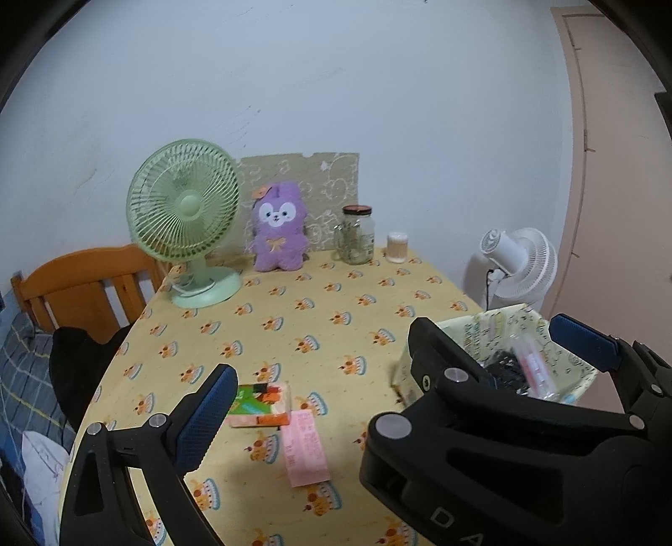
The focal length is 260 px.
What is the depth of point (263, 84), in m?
0.48
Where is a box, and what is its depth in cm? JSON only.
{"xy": [496, 332], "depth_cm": 29.2}
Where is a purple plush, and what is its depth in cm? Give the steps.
Pixel: (279, 227)
Endpoints: (253, 228), (304, 225)
Size in pixels = sqrt((304 - 253)^2 + (228 - 225)^2) = 51 px
Actual size: about 12.5 cm
Depth = focal length * actual size / size in pixels = 260 * 12.5 / 51 = 63.7 cm
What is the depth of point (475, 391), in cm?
5.7
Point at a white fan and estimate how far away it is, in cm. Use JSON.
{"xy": [521, 265], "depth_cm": 68.5}
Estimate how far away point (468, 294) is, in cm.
95.9
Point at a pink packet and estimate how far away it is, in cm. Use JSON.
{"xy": [305, 450], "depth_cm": 22.7}
